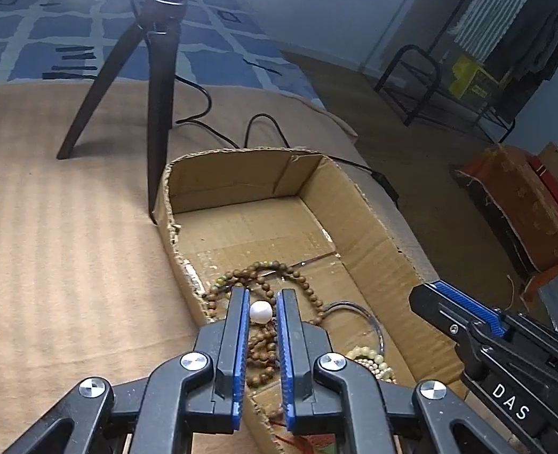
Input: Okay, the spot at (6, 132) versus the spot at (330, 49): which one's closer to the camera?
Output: spot at (6, 132)
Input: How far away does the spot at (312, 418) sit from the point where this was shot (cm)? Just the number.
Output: 6.5
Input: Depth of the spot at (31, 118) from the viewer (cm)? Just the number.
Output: 26.2
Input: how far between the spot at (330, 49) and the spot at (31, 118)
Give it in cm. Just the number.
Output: 179.7
